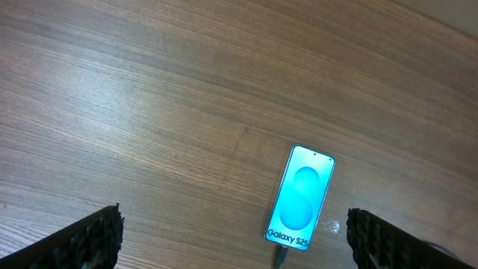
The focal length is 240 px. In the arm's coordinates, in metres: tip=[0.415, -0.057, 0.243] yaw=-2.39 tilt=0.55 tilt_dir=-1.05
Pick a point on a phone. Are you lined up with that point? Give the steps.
Phone: at (309, 167)
Where the gripper would land: (214, 171)
Offset right in the picture ≈ 0.141 m
Offset up in the picture ≈ 0.005 m
Picture right, in the arm's axes = (cos(yaw), sin(yaw)) = (cos(-2.39), sin(-2.39)) = (-0.731, -0.683)
Picture up, in the arm's axes = (-sin(yaw), cos(yaw)) = (0.683, -0.731)
Move = offset right · picture right + offset up · picture up = 0.141 · (-0.731, -0.683) + 0.005 · (0.683, -0.731) = (-0.100, -0.100) m
New position = tip + move = (0.415, -0.057) + (-0.100, -0.100) = (0.315, -0.157) m
Length of the move = √((-0.100)² + (-0.100)²) = 0.141 m
Lined up (within 0.02 m)? 0.141 ≥ 0.02, so no
